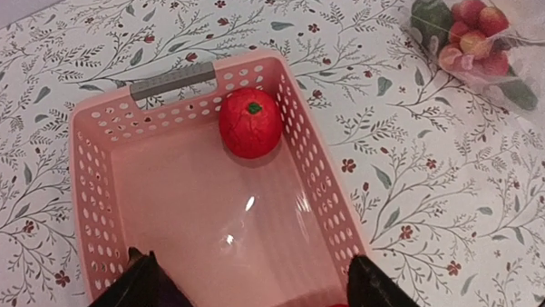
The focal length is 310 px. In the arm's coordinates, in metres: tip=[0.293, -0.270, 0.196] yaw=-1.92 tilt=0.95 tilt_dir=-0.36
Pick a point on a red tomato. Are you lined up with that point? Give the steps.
Red tomato: pixel (248, 122)
Spot straight below the gripper: (250, 272)
Gap right in the image ≈ -0.002 m
Gap up in the image ≈ 0.125 m
Image right, in the arm's axes = (cos(yaw), sin(yaw)) = (cos(-1.92), sin(-1.92)) = (-0.342, -0.940)
Image up, in the arm's axes = (-sin(yaw), cos(yaw)) = (0.940, -0.342)
Move = gap right × image right + gap up × image up = -0.002 × (-0.342, -0.940) + 0.125 × (0.940, -0.342) = (0.118, -0.041) m
Target = tip + move = (0.293, -0.270) + (0.118, -0.041) = (0.411, -0.311) m
Distance to move = √(0.118² + (-0.041)²) = 0.125 m
Lined up (within 0.02 m)? 0.125 ≥ 0.02, so no
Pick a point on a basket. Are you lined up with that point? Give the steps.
Basket: pixel (92, 173)
Spot straight below the gripper: (250, 272)
Gap right in the image ≈ -0.147 m
Gap up in the image ≈ 0.077 m
Image right, in the arm's axes = (cos(yaw), sin(yaw)) = (cos(-1.92), sin(-1.92)) = (-0.342, -0.940)
Image up, in the arm's axes = (-sin(yaw), cos(yaw)) = (0.940, -0.342)
Move = gap right × image right + gap up × image up = -0.147 × (-0.342, -0.940) + 0.077 × (0.940, -0.342) = (0.123, 0.112) m
Target = tip + move = (0.293, -0.270) + (0.123, 0.112) = (0.416, -0.158) m
Distance to move = √(0.123² + 0.112²) = 0.166 m
Lined up (within 0.02 m)? 0.166 ≥ 0.02, so no
